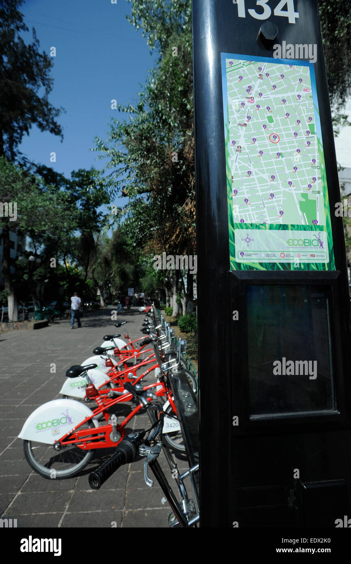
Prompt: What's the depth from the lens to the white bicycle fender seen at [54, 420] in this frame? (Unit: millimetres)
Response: 2670mm.

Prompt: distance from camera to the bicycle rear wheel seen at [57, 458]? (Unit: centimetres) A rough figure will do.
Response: 285cm.

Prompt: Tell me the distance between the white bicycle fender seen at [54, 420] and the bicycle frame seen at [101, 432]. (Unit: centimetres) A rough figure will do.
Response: 31cm.

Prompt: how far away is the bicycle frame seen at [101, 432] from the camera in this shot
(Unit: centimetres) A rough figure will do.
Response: 271cm.

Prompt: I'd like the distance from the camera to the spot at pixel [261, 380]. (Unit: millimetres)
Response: 1250mm.

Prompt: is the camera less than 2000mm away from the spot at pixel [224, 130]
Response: Yep.

